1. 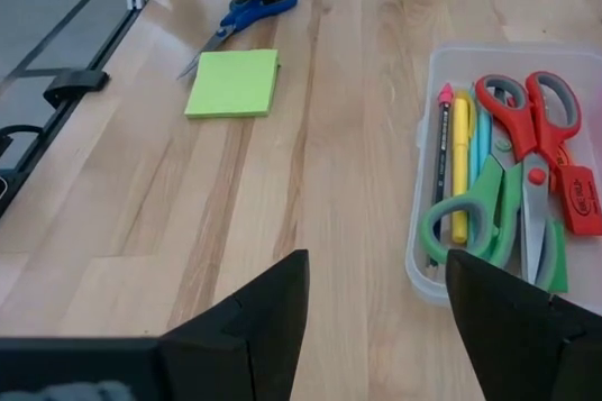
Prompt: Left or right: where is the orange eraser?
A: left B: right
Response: B

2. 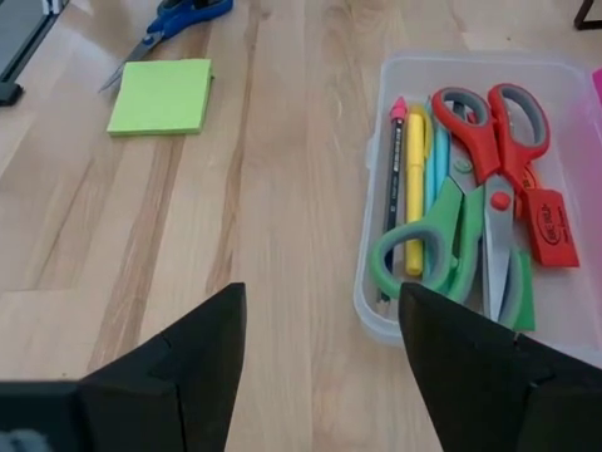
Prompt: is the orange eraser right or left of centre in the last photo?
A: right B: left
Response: A

